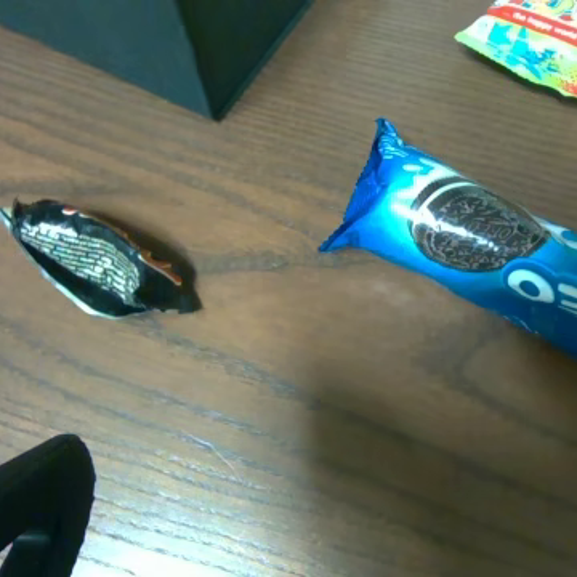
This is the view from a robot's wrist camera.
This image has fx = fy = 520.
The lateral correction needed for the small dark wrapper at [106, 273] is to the left.
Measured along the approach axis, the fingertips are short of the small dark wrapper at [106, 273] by 10 cm.
